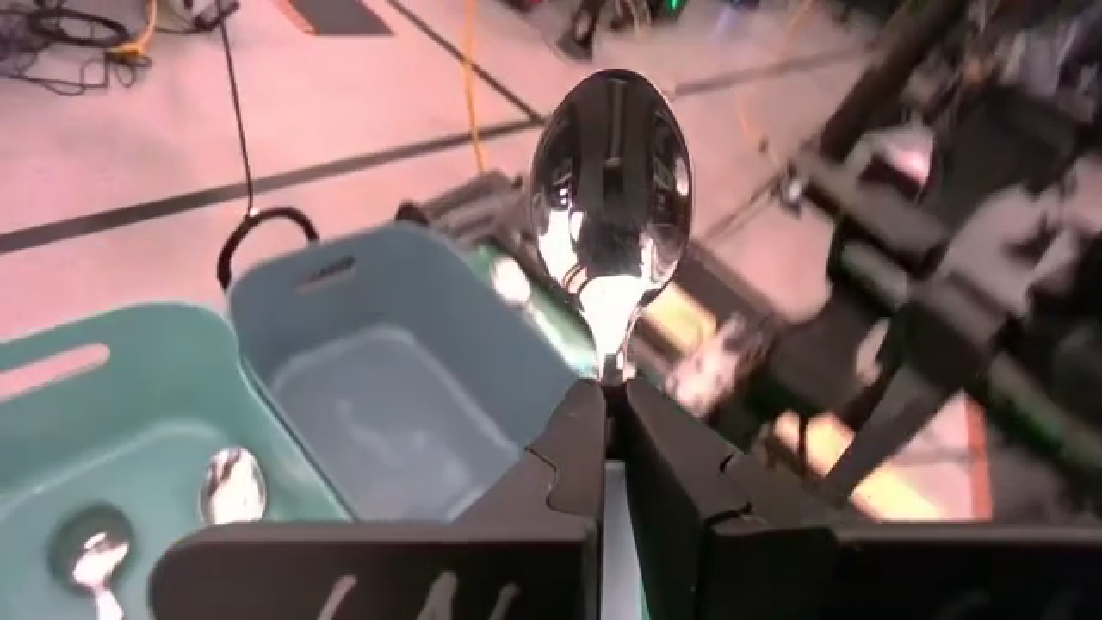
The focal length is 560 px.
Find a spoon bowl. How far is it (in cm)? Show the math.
Pixel: (612, 186)
Opposite edges: (610, 69), (610, 383)
Size in pixels = 383 - 69 = 314 px
True size ≈ 5.8 cm
Distance = focal length × true size / size in pixels = 560 × 5.8 / 314 = 10.3 cm
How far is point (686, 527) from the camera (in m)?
0.063
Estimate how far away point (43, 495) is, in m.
0.364
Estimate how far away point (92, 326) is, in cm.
33.8
